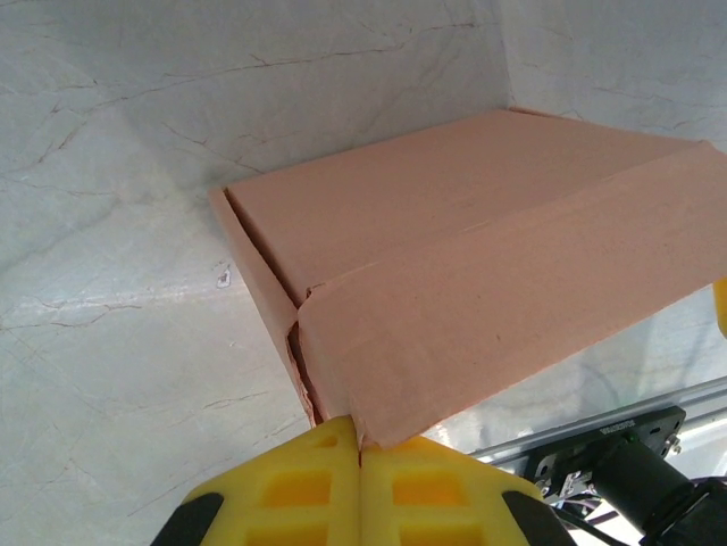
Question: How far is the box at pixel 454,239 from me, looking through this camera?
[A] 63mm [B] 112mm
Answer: B

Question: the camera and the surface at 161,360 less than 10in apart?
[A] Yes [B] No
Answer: A

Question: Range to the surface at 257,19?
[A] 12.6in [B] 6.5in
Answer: B

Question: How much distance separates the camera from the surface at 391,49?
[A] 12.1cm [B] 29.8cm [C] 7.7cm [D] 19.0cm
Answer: D

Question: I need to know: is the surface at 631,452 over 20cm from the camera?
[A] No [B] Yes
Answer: B

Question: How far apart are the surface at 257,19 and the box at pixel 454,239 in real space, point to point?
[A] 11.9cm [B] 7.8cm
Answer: A

